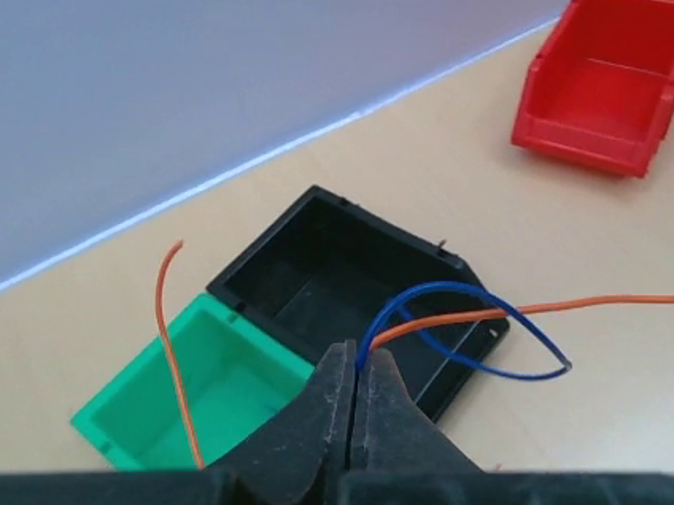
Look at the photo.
[INFO] less depth (point <347, 100> vs point <504, 496>): point <504, 496>
[INFO] farther from viewpoint point <334, 299> vs point <412, 254>: point <334, 299>
[INFO] point <37, 48> depth estimate: 48 cm
[INFO] depth of point <272, 265>: 48 cm
[INFO] sensor-to-point <468, 350> distance: 42 cm
